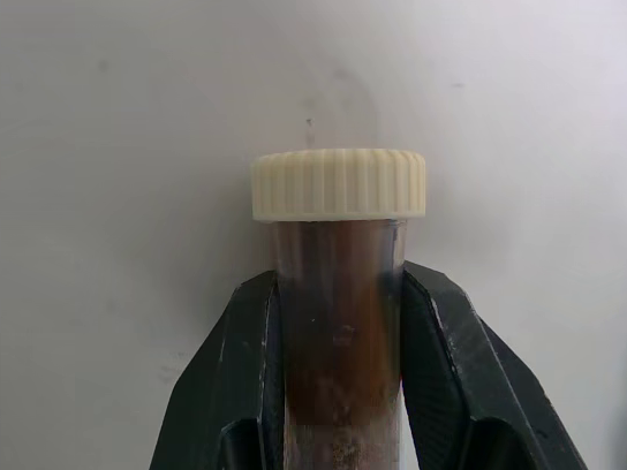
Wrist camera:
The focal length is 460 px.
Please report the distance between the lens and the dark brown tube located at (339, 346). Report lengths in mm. 82 mm.
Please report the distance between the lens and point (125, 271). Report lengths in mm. 94 mm.
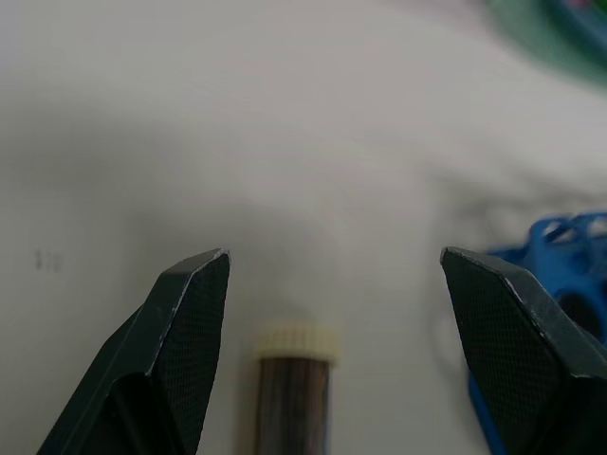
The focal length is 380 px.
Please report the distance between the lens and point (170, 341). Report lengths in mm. 64 mm.
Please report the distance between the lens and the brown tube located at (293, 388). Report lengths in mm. 137 mm.
